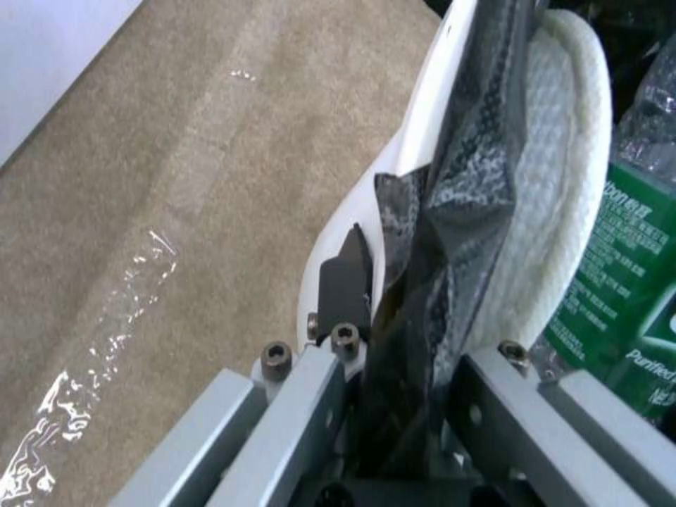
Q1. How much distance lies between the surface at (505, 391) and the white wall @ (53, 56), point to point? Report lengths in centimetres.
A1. 55.5 centimetres

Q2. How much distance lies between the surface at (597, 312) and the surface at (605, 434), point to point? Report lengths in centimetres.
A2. 8.9 centimetres

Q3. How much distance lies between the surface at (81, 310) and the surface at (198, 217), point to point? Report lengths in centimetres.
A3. 17.0 centimetres

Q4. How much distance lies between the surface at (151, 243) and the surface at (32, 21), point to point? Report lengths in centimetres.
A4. 21.9 centimetres

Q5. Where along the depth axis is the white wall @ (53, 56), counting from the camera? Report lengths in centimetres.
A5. It's about 41.9 centimetres away.

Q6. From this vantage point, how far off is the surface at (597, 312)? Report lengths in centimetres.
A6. Looks like 14.0 centimetres.

